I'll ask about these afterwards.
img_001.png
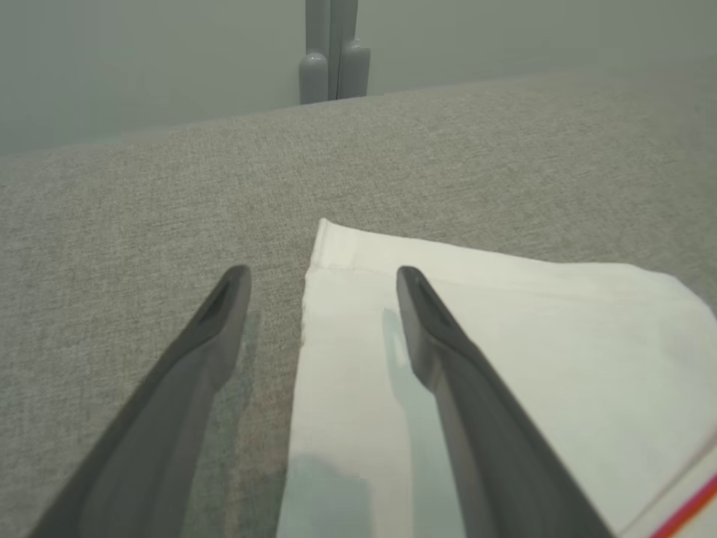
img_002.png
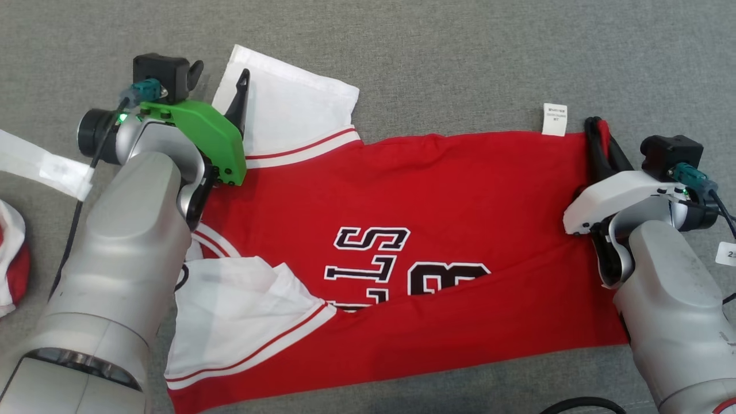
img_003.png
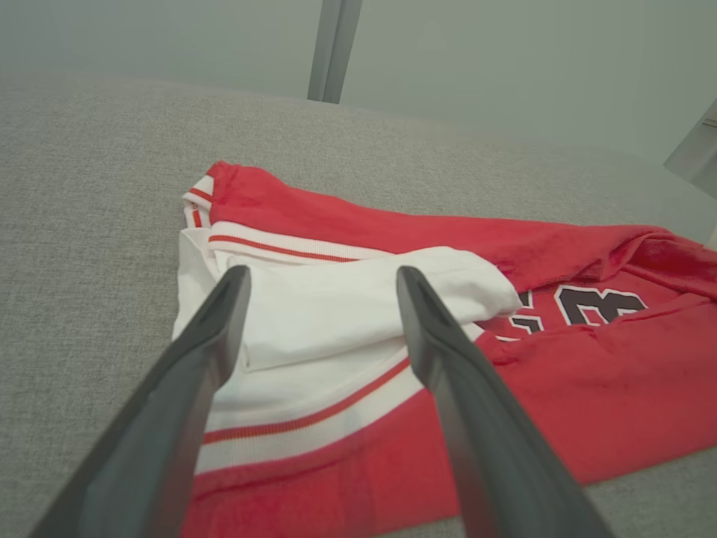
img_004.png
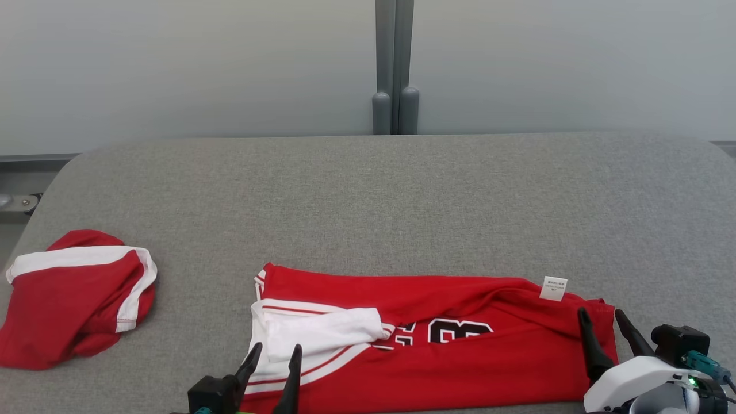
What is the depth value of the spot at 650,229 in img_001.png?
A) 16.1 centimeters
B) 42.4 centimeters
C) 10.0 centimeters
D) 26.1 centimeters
A)

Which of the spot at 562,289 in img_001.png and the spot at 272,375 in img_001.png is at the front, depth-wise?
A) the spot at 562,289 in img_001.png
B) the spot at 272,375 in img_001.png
B)

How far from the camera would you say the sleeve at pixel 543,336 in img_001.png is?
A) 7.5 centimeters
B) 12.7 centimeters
B)

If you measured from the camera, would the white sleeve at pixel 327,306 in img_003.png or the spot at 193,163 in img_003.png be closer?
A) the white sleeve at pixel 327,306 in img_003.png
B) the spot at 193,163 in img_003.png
A)

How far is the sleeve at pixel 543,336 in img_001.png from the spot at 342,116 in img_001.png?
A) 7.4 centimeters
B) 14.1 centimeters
B)

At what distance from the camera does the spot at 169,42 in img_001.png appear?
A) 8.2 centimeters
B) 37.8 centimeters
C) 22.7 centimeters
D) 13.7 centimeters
B)

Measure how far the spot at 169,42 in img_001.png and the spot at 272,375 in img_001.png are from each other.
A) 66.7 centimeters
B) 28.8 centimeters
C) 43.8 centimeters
C)

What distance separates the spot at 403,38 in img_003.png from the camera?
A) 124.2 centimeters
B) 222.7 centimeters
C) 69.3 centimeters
C)

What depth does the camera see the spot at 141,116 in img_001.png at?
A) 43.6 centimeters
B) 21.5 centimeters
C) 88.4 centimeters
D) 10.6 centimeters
A)

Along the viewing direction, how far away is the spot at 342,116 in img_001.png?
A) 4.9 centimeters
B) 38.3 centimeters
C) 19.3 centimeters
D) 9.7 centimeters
C)

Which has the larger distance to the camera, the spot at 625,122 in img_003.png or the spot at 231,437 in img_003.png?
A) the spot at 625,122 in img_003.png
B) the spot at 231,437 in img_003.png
A)

